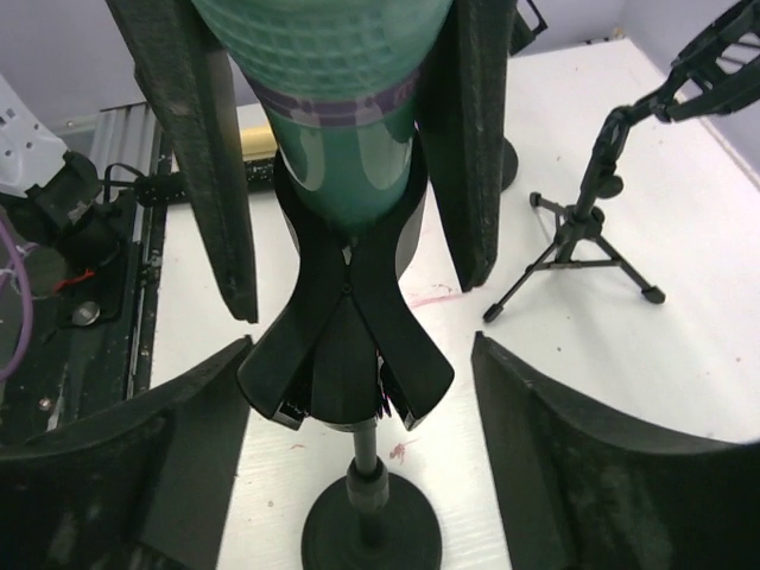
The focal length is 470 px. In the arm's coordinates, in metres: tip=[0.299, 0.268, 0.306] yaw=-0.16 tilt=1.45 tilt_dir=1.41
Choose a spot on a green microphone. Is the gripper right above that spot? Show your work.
Green microphone: at (328, 65)
Where the gripper would land: (364, 349)
Offset right in the picture ≈ 0.003 m
Offset up in the picture ≈ 0.005 m
Picture right, in the arm's axes = (cos(yaw), sin(yaw)) = (cos(-0.16), sin(-0.16)) = (0.987, -0.159)
Picture up, in the arm's axes = (-sin(yaw), cos(yaw)) = (0.159, 0.987)
Move = offset right · picture right + offset up · picture up = 0.003 · (0.987, -0.159) + 0.005 · (0.159, 0.987) = (0.004, 0.004) m
Goal = tip + move = (0.299, 0.268) + (0.004, 0.004) = (0.303, 0.272) m
Length of the move = √(0.004² + 0.004²) = 0.006 m
Lined up (within 0.02 m)? 0.006 < 0.02, so yes
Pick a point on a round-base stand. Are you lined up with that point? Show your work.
Round-base stand: at (407, 527)
Where the gripper would land: (364, 349)
Offset right in the picture ≈ 0.009 m
Offset up in the picture ≈ -0.022 m
Picture right, in the arm's axes = (cos(yaw), sin(yaw)) = (cos(-0.16), sin(-0.16)) = (0.987, -0.159)
Picture up, in the arm's axes = (-sin(yaw), cos(yaw)) = (0.159, 0.987)
Move = offset right · picture right + offset up · picture up = 0.009 · (0.987, -0.159) + (-0.022) · (0.159, 0.987) = (0.005, -0.023) m
Goal = tip + move = (0.299, 0.268) + (0.005, -0.023) = (0.304, 0.245) m
Length of the move = √(0.005² + (-0.023)²) = 0.024 m
Lined up (within 0.02 m)? 0.024 ≥ 0.02, so no
